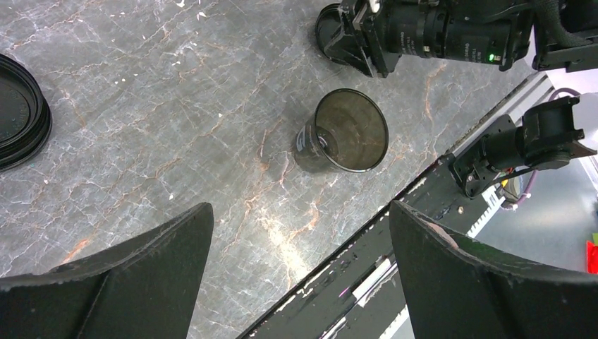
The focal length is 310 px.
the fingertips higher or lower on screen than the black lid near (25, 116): lower
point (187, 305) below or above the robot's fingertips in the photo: below
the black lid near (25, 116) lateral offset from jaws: 8.8 inches left
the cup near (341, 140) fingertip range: 10.1 inches
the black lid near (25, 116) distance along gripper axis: 4.3 inches
